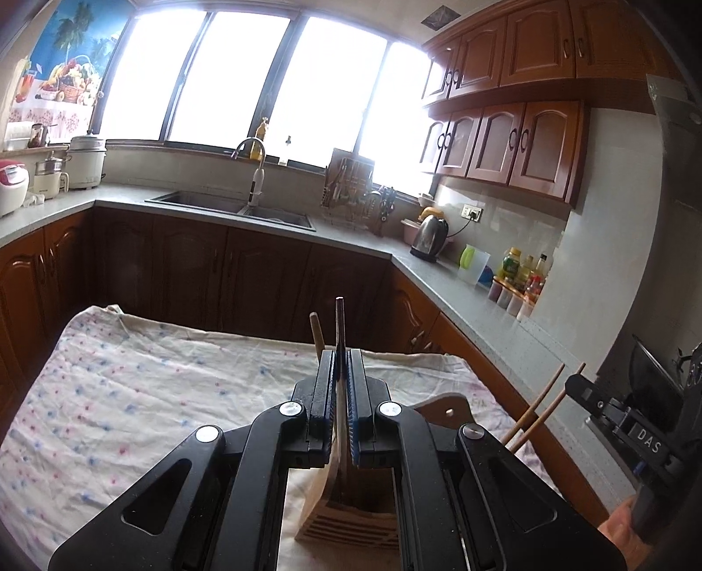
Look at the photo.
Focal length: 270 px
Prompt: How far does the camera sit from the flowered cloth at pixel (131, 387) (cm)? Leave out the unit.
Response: 26.3

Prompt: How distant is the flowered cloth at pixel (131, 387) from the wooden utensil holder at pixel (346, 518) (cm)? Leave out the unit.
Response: 30.7

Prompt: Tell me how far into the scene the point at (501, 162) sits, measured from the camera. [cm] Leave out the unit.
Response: 90.4

